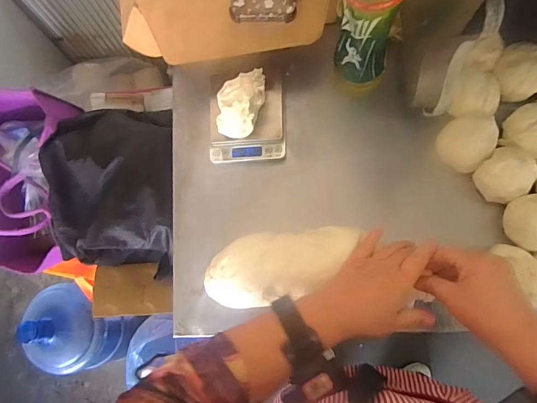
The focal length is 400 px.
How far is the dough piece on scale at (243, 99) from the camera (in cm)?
51.9
